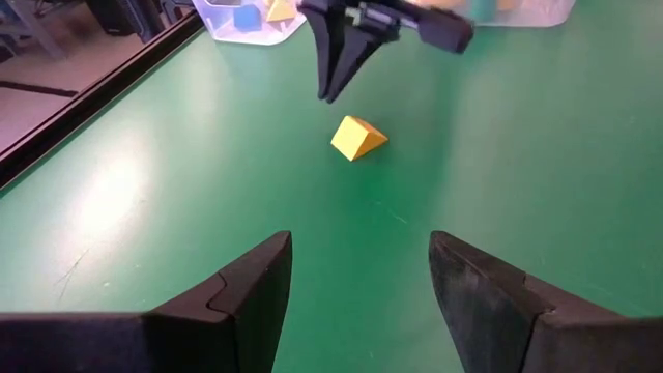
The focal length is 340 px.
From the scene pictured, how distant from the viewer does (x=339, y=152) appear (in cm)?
28.6

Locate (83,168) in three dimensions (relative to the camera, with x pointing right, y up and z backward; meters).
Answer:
(-0.248, 0.022, -0.328)

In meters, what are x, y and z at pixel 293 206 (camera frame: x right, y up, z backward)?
(-0.031, -0.012, -0.255)

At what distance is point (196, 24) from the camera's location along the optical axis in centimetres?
51.8

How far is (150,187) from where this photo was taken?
0.295 m

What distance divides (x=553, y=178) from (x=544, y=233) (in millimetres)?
50

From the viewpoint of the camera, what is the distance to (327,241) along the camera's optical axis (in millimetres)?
230

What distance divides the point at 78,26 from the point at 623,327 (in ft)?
14.467

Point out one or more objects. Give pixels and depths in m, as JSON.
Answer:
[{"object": "wedge", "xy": [356, 137], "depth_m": 0.269}]

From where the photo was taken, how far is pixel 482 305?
0.076 meters

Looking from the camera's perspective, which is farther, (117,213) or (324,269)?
(117,213)

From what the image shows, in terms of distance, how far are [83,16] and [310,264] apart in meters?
4.447

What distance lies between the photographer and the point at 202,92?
0.389m

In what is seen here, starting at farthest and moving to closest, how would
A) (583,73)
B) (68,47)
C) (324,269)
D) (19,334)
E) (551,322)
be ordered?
(68,47) → (583,73) → (324,269) → (551,322) → (19,334)

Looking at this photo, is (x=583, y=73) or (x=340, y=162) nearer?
(x=340, y=162)

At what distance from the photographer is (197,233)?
9.91 inches

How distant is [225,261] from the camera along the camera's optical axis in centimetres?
23.2
